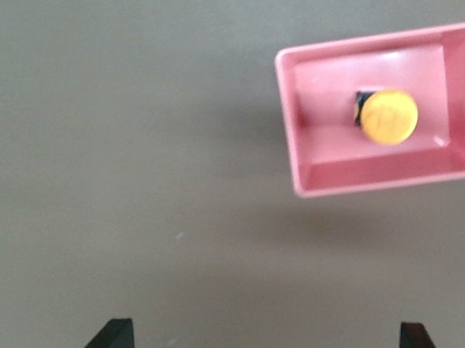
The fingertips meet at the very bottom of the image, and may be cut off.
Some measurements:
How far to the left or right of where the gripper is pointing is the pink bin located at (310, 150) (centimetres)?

About 2.1 cm right, I think.

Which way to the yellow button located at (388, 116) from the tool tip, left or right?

Right for the yellow button located at (388, 116).

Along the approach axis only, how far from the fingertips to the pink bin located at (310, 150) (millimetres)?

246 mm or so.

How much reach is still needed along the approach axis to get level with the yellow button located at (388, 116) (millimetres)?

Close to 161 mm.

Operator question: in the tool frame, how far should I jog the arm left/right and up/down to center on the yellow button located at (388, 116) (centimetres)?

It's 7.3 cm right and 7.8 cm up.

